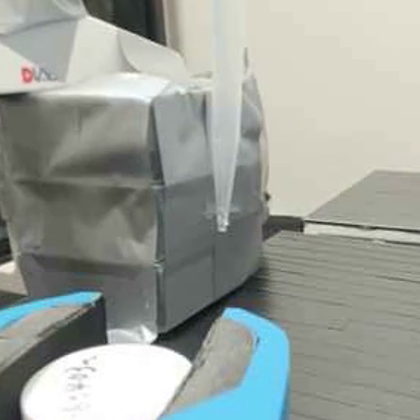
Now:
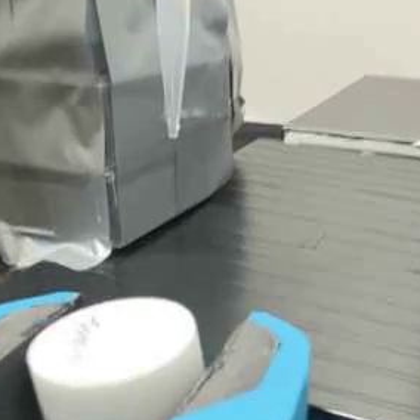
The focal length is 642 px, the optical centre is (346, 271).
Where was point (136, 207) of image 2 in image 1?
[179, 295]
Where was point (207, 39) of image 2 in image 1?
[244, 145]
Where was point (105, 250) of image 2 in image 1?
[151, 335]
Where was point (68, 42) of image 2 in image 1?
[130, 151]
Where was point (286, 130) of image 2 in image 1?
[305, 222]
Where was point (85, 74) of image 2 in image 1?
[142, 179]
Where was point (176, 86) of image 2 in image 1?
[226, 186]
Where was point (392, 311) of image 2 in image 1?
[419, 385]
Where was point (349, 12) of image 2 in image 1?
[356, 114]
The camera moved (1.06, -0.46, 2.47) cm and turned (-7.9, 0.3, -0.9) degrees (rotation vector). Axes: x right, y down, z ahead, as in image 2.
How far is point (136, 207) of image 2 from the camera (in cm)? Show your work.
Match in image 1: (179, 295)
Lens distortion: small
Without the rotation = (179, 295) rotated by (7.9, -0.3, 0.9) degrees = (175, 204)
Disparity in x = 175 - 136 = 39 px
Pixels from centre = 175 - 346 = -171 px
Depth = (focal length · move right - pixels from centre · move ahead) / disparity = (642 · 1.06 - (-171) · 2.47) / 39 = (680.52 - (-422.37)) / 39 = 1102.89 / 39 = 28.3 cm
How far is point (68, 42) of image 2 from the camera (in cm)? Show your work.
Match in image 1: (130, 151)
Lens distortion: too large to triangulate
Depth by eye ≈ 25.1 cm
